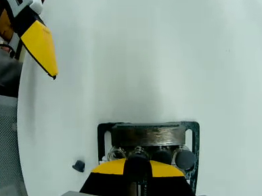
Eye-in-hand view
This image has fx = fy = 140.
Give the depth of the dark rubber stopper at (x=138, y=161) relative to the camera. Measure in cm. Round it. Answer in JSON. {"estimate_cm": 12}
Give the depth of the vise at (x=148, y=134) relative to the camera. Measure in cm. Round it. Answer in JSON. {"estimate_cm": 15}
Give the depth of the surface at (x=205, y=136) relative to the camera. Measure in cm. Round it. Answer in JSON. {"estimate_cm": 18}
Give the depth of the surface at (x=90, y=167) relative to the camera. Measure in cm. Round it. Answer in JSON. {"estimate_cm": 19}
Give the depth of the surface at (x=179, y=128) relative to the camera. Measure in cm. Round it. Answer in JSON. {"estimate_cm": 14}
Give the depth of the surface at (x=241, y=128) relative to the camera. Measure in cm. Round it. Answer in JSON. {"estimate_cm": 17}
